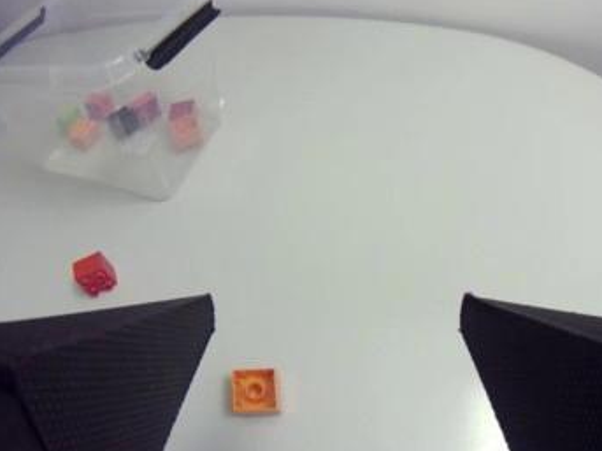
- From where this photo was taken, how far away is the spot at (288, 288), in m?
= 0.332
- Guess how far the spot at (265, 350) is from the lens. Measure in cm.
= 30.2
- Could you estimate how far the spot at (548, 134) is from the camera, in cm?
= 42.0
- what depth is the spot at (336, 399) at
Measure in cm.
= 27.5
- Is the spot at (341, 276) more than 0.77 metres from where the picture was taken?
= No
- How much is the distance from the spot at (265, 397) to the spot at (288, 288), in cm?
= 9.7
